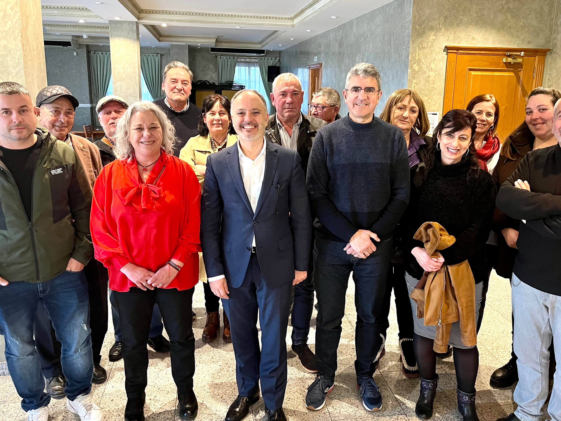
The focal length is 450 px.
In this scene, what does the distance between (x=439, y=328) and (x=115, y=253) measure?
5.19ft

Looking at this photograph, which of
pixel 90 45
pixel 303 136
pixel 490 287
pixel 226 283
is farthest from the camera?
pixel 90 45

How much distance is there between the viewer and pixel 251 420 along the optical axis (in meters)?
2.37

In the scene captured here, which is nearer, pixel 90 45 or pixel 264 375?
pixel 264 375

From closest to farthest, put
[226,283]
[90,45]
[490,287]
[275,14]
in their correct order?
[226,283]
[490,287]
[275,14]
[90,45]

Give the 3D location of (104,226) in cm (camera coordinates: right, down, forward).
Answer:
(-81, 7, 210)

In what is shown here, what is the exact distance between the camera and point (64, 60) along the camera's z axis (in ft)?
42.3

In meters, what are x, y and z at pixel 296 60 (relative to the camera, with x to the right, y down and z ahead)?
(0.42, -3.97, 11.73)

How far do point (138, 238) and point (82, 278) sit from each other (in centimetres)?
44

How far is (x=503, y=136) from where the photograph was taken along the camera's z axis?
221 inches

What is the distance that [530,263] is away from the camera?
2.03 m

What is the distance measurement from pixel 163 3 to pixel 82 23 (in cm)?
283

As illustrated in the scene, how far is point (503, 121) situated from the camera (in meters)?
5.52

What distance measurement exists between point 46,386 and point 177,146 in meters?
1.68

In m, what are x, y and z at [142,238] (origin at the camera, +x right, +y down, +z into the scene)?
(-0.63, 0.13, 2.08)

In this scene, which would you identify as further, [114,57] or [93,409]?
[114,57]

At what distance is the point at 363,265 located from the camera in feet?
7.54

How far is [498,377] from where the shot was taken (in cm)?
264

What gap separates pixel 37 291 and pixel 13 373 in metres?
0.40

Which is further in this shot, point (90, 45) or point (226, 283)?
point (90, 45)

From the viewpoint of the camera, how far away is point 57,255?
2.13m

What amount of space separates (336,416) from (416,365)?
0.66 meters

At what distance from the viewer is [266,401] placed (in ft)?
7.57
